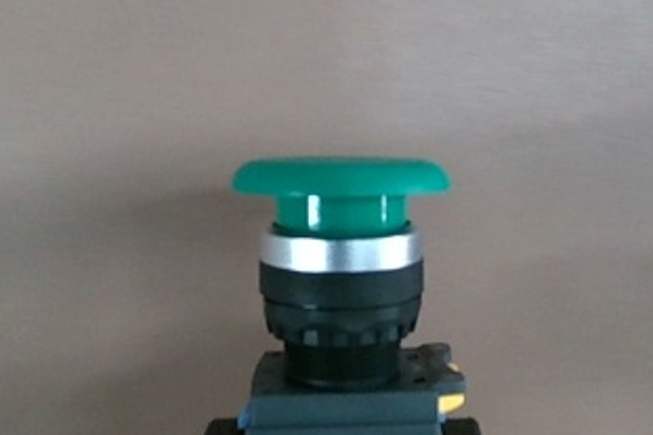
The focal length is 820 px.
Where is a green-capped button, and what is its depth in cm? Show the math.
Pixel: (330, 198)
Edges: (341, 158), (341, 236)
Apparent size = 236 - 158 = 78 px
Physical size ≈ 1.3 cm
Depth = focal length × physical size / apparent size = 820 × 1.3 / 78 = 13.7 cm
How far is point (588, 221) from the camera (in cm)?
23.9
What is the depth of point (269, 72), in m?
0.236
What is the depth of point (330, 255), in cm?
13.7
